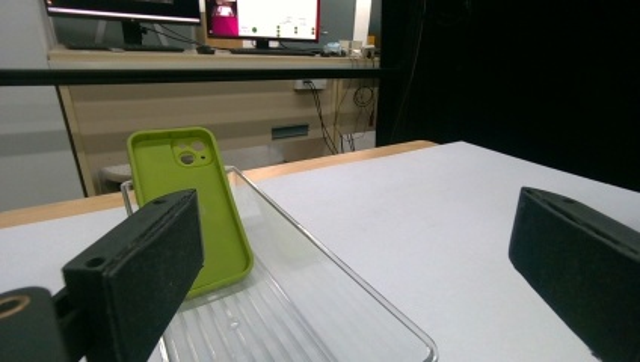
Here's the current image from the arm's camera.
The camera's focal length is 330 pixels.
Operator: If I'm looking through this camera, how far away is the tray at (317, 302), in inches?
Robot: 10.2 in
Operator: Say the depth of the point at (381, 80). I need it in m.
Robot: 1.620 m
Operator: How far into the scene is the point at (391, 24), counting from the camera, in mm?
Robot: 1489 mm
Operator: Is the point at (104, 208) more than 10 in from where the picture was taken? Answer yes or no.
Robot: yes
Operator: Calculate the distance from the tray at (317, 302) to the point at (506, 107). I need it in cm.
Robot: 122.9 cm
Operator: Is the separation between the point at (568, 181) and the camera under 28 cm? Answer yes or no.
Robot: no
